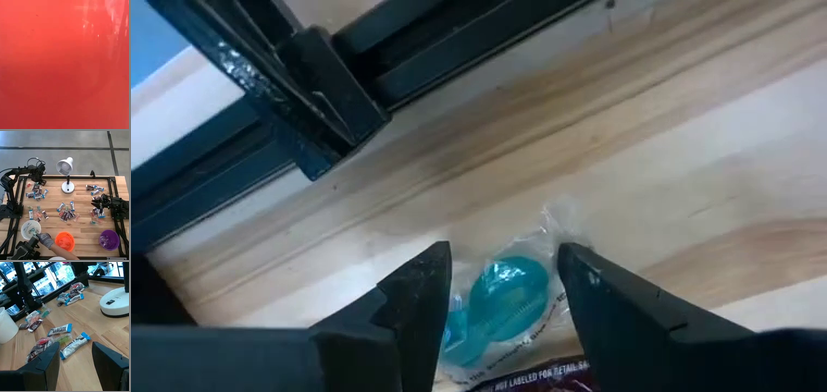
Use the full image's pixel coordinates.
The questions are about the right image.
How far laterally do the gripper fingers have to travel to be aligned with the teal wrapped candy at (499, 303)? Measure in millimetres. Left 5 millimetres.
What's the distance from my viewpoint to the teal wrapped candy at (499, 303)? Measure in millimetres. 98 millimetres.
